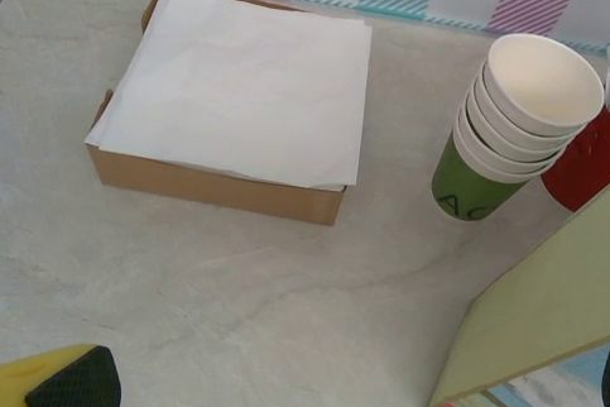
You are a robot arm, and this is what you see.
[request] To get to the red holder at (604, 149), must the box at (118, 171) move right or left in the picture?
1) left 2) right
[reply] 2
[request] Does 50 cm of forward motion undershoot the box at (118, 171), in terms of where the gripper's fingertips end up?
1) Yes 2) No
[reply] 2
